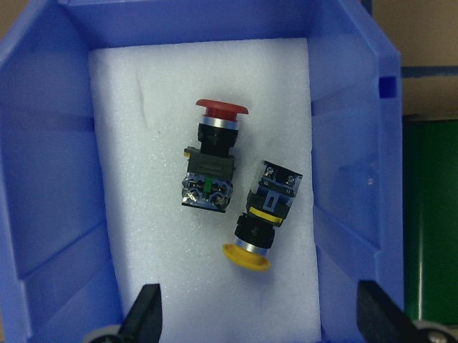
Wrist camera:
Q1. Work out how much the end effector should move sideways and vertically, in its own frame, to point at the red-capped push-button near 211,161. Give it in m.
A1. Left: 0.027 m, up: 0.057 m.

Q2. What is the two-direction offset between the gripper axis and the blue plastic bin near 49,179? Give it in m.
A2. Left: 0.120 m, up: 0.049 m.

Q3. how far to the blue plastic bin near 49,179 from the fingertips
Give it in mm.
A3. 136 mm.

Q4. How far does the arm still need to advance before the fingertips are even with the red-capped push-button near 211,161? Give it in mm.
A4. 84 mm.

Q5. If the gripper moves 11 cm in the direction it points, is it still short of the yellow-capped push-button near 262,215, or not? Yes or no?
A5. No.

